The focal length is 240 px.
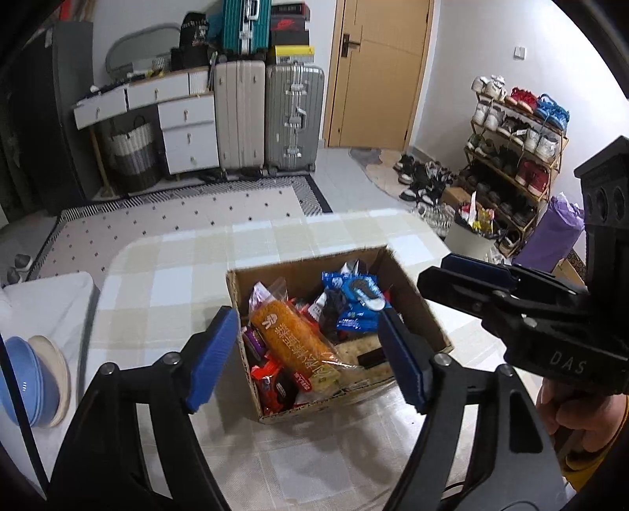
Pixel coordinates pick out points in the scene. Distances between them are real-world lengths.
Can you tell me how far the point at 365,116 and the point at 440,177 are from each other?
3.385 feet

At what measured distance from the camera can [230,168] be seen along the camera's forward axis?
2.011 metres

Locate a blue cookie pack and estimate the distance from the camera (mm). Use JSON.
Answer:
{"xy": [353, 299], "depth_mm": 302}

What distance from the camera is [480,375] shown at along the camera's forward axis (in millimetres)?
67

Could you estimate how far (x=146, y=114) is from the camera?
1490mm

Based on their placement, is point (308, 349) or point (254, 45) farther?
point (254, 45)

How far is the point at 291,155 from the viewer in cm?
204.0

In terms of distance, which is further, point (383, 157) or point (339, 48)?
point (383, 157)

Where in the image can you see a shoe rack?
(515, 157)

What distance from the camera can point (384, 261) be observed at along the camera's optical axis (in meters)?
0.382

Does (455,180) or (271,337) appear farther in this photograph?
(455,180)

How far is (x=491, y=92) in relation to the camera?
51.02 inches

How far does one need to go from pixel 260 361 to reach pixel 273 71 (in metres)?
1.935

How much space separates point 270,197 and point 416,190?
1301mm

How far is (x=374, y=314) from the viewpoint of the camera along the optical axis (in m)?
0.287

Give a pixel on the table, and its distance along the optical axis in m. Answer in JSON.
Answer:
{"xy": [176, 275], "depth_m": 0.460}

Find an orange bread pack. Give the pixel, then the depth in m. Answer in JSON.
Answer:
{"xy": [291, 341], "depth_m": 0.266}

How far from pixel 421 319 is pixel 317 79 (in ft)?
6.367

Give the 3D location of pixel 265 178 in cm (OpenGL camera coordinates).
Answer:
(-37.8, 59.9, -200.1)

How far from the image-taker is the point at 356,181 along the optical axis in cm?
204.9

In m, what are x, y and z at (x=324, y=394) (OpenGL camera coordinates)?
(0.016, -0.163, -0.234)
